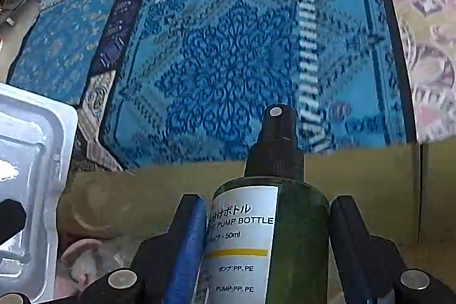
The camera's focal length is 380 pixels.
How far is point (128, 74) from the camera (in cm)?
33.7
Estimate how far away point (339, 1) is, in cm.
27.9
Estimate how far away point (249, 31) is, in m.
0.30
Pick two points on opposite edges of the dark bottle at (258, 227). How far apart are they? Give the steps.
Actual span ≈ 3.6 cm
Opposite edges: (208, 225), (327, 231)
Span in the image = √((327 − 208)² + (231 − 225)²) = 119 px
